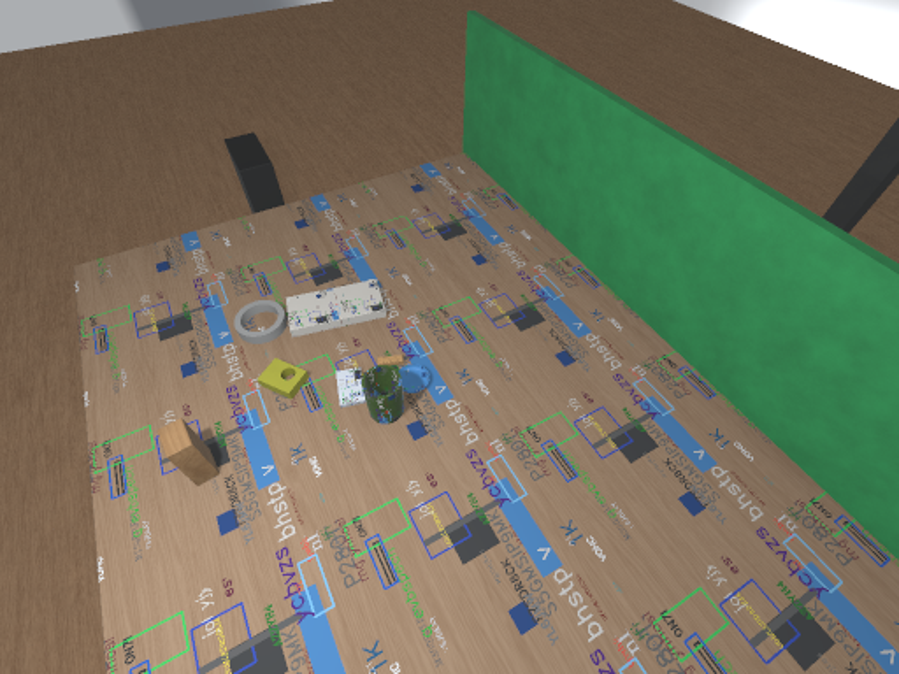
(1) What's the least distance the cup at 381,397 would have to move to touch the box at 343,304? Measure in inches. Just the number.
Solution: 7.4
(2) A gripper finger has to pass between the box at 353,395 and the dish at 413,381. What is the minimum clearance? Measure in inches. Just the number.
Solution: 2.4
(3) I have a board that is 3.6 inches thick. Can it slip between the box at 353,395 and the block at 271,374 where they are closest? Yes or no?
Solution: no
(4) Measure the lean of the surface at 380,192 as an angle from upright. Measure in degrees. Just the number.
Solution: 90
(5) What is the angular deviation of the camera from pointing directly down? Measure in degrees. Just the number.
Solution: 39
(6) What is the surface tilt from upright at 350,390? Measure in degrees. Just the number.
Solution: 90
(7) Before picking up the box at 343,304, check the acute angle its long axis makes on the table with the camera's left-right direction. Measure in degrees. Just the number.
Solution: 17
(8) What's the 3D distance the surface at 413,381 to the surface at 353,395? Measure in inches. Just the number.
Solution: 4.5
